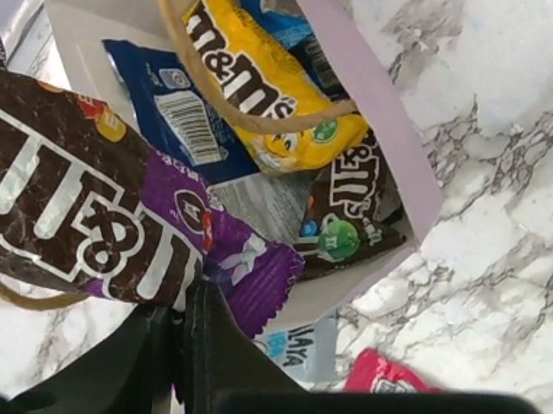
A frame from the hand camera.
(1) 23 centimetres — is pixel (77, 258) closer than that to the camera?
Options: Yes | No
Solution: Yes
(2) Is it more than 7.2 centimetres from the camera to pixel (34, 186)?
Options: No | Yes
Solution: Yes
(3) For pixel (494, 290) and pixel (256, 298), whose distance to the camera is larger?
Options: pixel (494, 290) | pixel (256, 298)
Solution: pixel (494, 290)
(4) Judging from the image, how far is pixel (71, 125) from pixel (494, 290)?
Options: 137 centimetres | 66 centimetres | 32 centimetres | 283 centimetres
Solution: 32 centimetres
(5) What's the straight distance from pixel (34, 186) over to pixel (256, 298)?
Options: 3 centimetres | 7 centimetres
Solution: 7 centimetres
